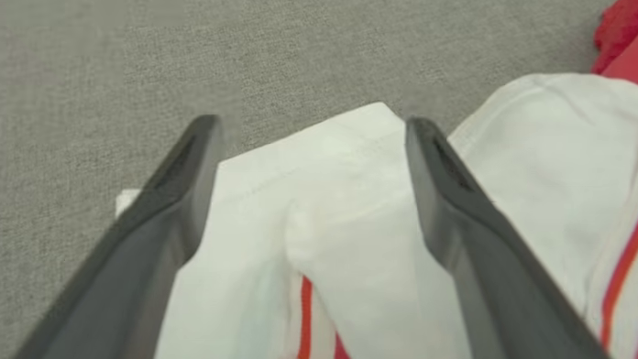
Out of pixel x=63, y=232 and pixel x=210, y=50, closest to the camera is pixel x=63, y=232.
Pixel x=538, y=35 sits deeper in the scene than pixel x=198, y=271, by 72 mm.
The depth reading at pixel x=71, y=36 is 241 mm.
